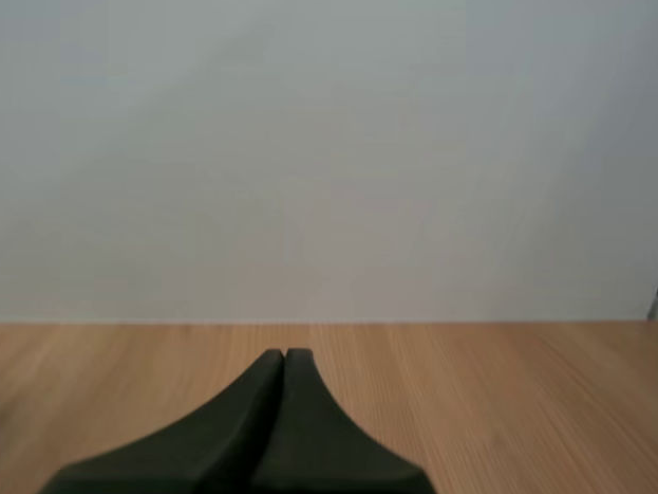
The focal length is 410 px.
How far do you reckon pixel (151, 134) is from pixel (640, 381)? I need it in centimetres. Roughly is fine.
about 51 cm
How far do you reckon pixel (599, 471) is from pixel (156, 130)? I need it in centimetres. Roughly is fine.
about 44 cm
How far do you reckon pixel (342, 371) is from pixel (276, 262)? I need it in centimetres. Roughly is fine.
about 13 cm
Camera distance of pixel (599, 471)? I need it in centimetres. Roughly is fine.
about 29 cm
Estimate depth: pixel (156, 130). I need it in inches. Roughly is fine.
about 14 in
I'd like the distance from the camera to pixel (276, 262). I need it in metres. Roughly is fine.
about 0.42 m
